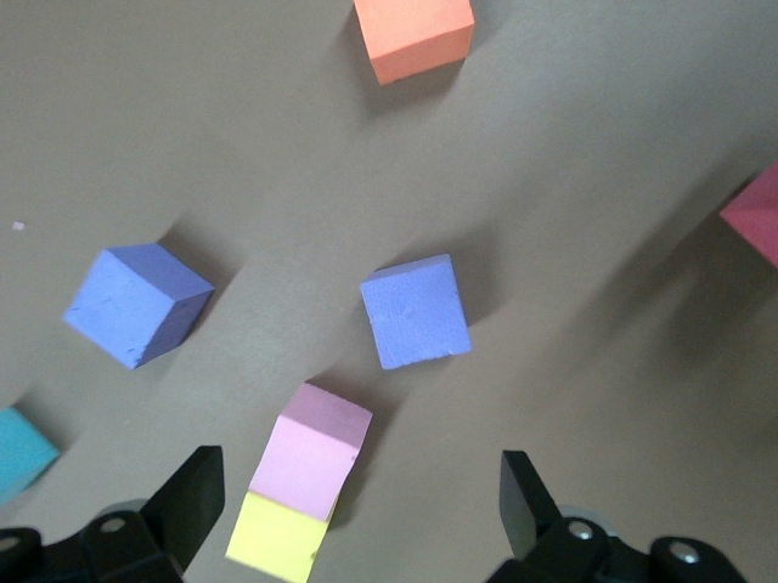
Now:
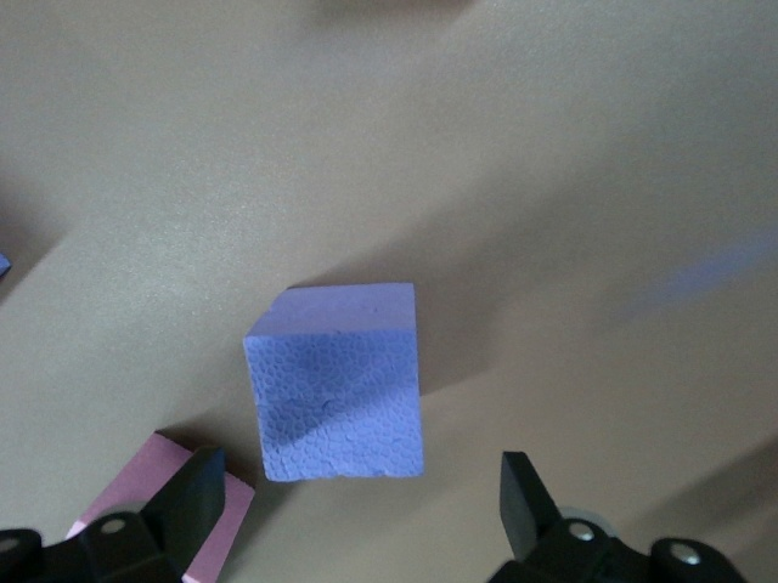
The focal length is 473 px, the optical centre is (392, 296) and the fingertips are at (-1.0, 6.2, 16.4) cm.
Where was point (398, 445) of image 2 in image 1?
[453, 333]
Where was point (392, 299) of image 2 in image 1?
[437, 258]
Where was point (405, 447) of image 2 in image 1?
[457, 333]
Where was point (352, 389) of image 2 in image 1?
[422, 303]
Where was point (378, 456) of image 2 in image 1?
[443, 341]
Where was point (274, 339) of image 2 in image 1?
[375, 281]
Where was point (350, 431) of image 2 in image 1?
[425, 329]
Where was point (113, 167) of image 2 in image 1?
[266, 220]
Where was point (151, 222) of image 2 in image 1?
[290, 248]
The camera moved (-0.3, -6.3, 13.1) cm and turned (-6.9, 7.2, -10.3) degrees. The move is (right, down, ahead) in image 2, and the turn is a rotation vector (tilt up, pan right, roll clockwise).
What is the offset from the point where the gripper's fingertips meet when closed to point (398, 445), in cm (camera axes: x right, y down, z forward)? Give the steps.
Match in image 1: (453, 333)
Lens distortion: small
Without the rotation = (453, 333) rotated by (6.9, -7.2, 10.3) degrees = (391, 281)
Parallax in y = 281 - 445 = -164 px
Pixels from centre = 281 - 296 = -15 px
Depth = (focal length * move down - pixels from centre * move ahead) / parallax = (473 * (-6.3) - (-15) * 13.1) / (-164) = (-2979.9 - (-196.5)) / (-164) = -2783.4 / (-164) = 17.0 cm
Right of the camera = (x - centre x) * depth / focal length = (398 - 392) * 17.0 / 473 = 0.2 cm
Down from the camera = (y - centre y) * depth / focal length = (445 - 296) * 17.0 / 473 = 5.4 cm
From the fingertips = (right, down, depth) - fingertips = (0.2, 5.4, 17.0) - (-1.0, 6.2, 16.4) = (1.2, -0.8, 0.6) cm
Would closing now pinch that exact spot? maybe
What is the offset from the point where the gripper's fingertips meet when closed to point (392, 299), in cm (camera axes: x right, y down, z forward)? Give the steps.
Match in image 1: (437, 258)
Lens distortion: small
Without the rotation = (437, 258) rotated by (6.9, -7.2, 10.3) degrees = (389, 204)
Parallax in y = 204 - 299 = -95 px
Pixels from centre = 204 - 296 = -92 px
Depth = (focal length * move down - pixels from centre * move ahead) / parallax = (473 * (-6.3) - (-92) * 13.1) / (-95) = (-2979.9 - (-1205.2)) / (-95) = -1774.7 / (-95) = 18.7 cm
Right of the camera = (x - centre x) * depth / focal length = (392 - 392) * 18.7 / 473 = 0.0 cm
Down from the camera = (y - centre y) * depth / focal length = (299 - 296) * 18.7 / 473 = 0.1 cm
From the fingertips = (right, down, depth) - fingertips = (0.0, 0.1, 18.7) - (-1.0, 6.2, 16.4) = (1.0, -6.1, 2.3) cm
Would closing now pinch that exact spot? no
